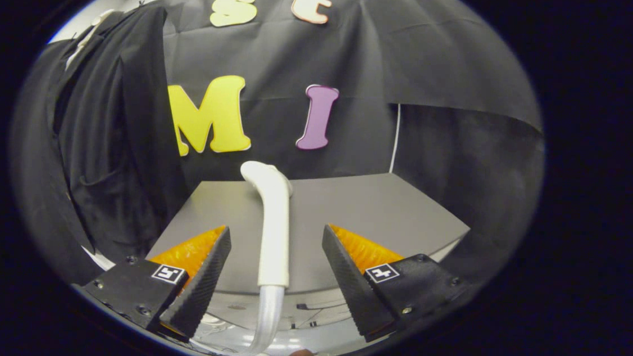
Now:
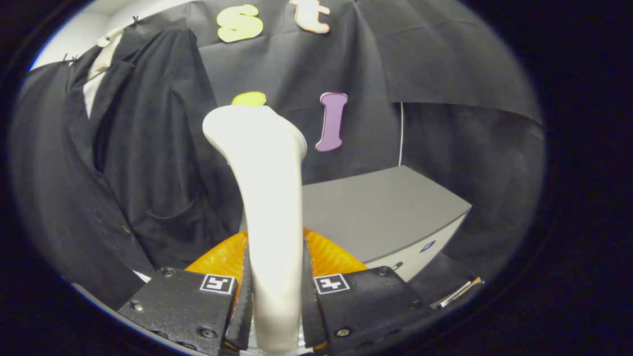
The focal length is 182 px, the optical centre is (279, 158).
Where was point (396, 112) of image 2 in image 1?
[392, 114]
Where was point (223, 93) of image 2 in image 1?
[203, 74]
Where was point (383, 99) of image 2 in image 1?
[380, 99]
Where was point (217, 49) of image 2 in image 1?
[206, 32]
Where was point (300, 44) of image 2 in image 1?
[292, 33]
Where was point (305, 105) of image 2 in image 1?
[289, 95]
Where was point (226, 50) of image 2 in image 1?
[214, 34]
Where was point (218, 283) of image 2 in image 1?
on the gripper
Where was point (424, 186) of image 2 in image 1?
[414, 198]
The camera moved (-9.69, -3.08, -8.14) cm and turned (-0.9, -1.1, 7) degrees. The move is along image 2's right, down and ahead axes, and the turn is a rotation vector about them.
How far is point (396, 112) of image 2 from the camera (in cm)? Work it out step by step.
Same point in image 1: (392, 114)
Lens distortion: too large to triangulate
Estimated depth ≈ 72.6 cm
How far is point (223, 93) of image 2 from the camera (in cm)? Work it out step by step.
Same point in image 1: (203, 74)
Lens distortion: too large to triangulate
Estimated depth ≈ 66.0 cm
